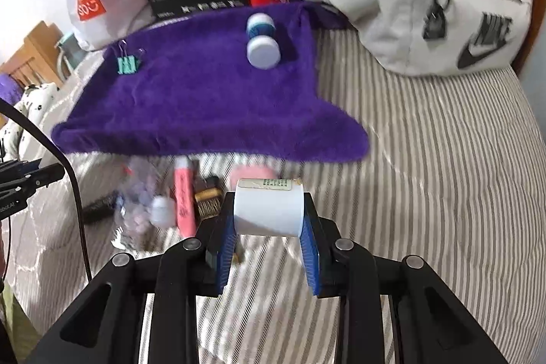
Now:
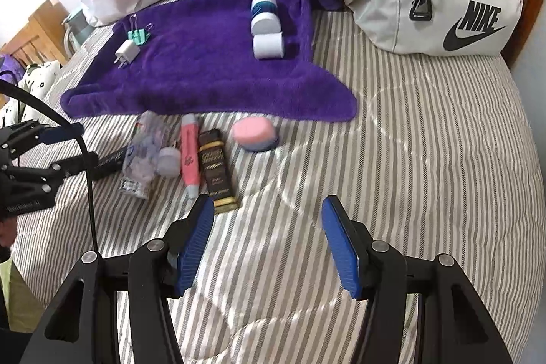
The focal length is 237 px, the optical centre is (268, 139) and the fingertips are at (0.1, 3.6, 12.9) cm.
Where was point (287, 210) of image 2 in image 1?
[294, 265]
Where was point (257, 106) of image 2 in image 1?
[257, 146]
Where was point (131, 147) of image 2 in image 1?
[122, 192]
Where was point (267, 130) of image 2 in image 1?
[270, 176]
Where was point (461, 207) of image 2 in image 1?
[478, 243]
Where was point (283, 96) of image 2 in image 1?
[287, 136]
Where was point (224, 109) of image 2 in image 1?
[221, 149]
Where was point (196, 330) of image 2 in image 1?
out of view
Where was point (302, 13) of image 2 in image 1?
[302, 32]
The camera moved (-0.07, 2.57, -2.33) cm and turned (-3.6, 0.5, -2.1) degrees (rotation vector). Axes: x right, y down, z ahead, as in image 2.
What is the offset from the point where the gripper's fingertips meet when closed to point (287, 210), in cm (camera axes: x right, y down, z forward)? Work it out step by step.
Match in image 1: (294, 265)
Lens distortion: too large to triangulate
Depth by eye ≈ 18.4 cm
Right of the camera ≈ 1.6 cm
Down from the camera ≈ 5.7 cm
Offset = (right, down, depth) − fingertips = (1.6, 5.7, 18.4) − (0.1, 3.6, 12.9) = (1.5, 2.1, 5.5) cm
Between the fingers? no
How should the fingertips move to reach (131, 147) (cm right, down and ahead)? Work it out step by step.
Match in image 1: (122, 192)
Lens distortion: too large to triangulate
Depth by eye ≈ 19.0 cm
Right of the camera ≈ -12.5 cm
Down from the camera ≈ 0.7 cm
Offset = (right, down, depth) − fingertips = (-12.5, 0.7, 19.0) − (0.1, 3.6, 12.9) = (-12.6, -2.9, 6.1) cm
Between the fingers? no
